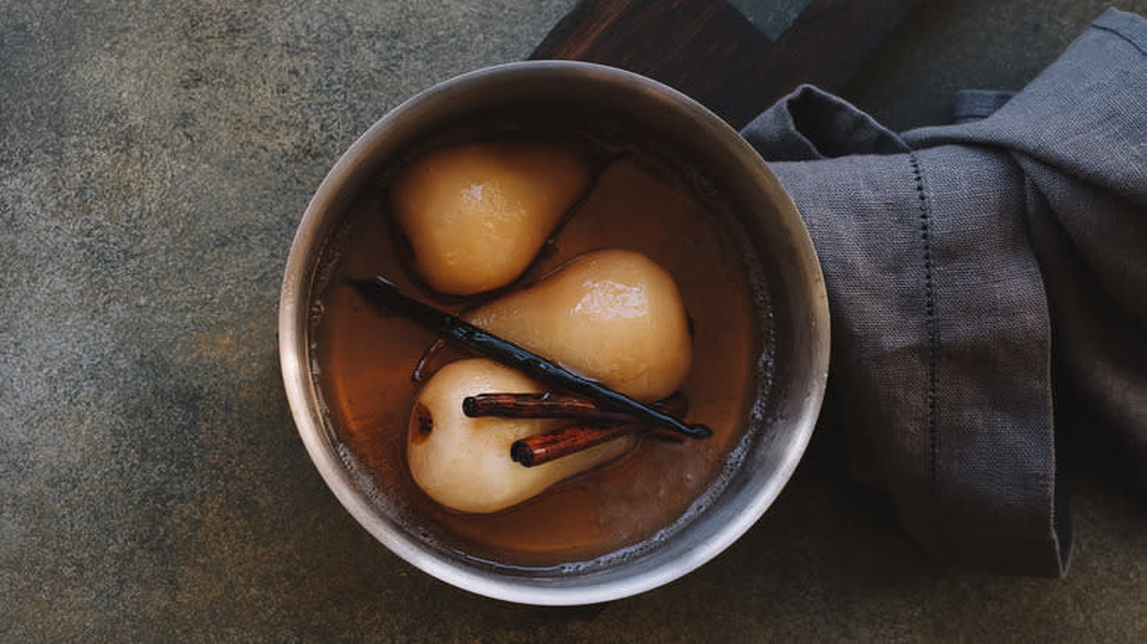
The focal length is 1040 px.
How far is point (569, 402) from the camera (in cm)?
40.3
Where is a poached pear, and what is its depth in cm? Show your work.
Pixel: (483, 441)
Opposite edges: (409, 424), (612, 459)
Span in the image = √((612 − 409)² + (459 − 424)²) = 206 px
True span ≈ 7.8 cm
Depth = focal length × true span / span in the image = 1040 × 7.8 / 206 = 39.4 cm
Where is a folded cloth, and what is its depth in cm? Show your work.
Pixel: (985, 293)
Opposite edges: (977, 566), (990, 94)
Span in the image = √((990 − 977)² + (566 − 94)²) = 472 px
True span ≈ 20.1 cm
Depth = focal length × true span / span in the image = 1040 × 20.1 / 472 = 44.3 cm
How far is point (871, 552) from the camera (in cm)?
49.9
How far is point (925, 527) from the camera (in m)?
0.469
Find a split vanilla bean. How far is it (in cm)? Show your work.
Pixel: (516, 358)
Opposite edges: (352, 281), (708, 437)
Span in the image = √((708 − 352)² + (437 − 281)²) = 389 px
True span ≈ 15.2 cm
Depth = focal length × true span / span in the image = 1040 × 15.2 / 389 = 40.6 cm
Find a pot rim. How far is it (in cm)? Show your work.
Pixel: (313, 405)
Opposite edges: (291, 255), (794, 466)
Span in the image = √((794 − 291)² + (466 − 255)²) = 545 px
True span ≈ 18.8 cm
Depth = focal length × true span / span in the image = 1040 × 18.8 / 545 = 35.9 cm
